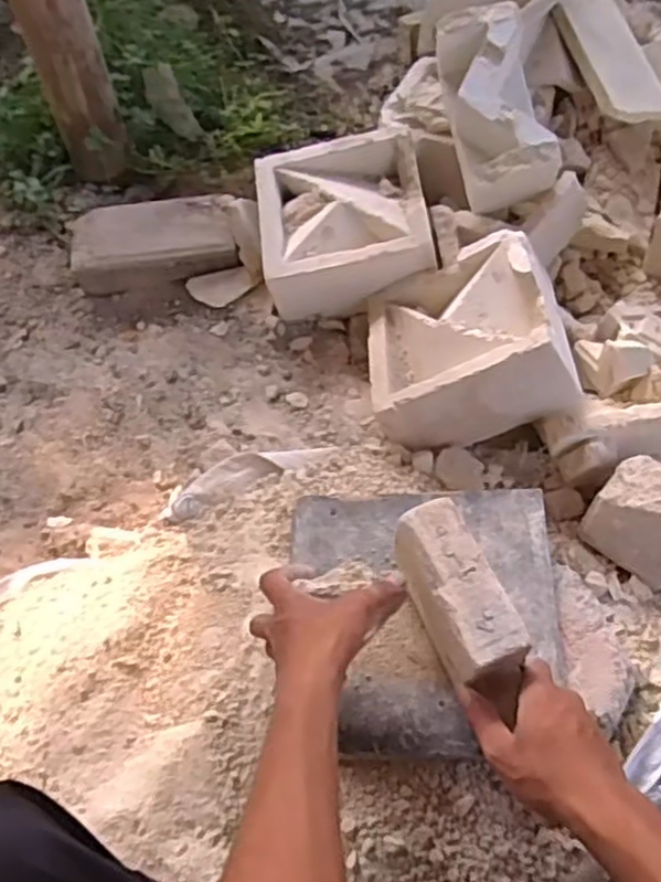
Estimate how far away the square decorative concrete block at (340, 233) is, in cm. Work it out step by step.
Edges: (320, 142), (358, 312)
True size ≈ 21.6 cm
Size in the image = √((358 - 320)² + (312 - 142)²) = 174 px
Focal length ≈ 760 px
Depth = focal length · true size / size in the image = 760 · 21.6 / 174 = 94.3 cm
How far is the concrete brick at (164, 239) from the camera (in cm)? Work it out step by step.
Edges: (69, 256), (232, 232)
True size ≈ 21.5 cm
Size in the image = √((232 - 69)² + (256 - 232)²) = 165 px
Depth = focal length · true size / size in the image = 760 · 21.5 / 165 = 99.0 cm
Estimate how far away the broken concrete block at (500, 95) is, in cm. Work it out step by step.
Edges: (474, 6), (522, 203)
True size ≈ 23.8 cm
Size in the image = √((522 - 474)² + (203 - 6)²) = 203 px
Depth = focal length · true size / size in the image = 760 · 23.8 / 203 = 89.1 cm
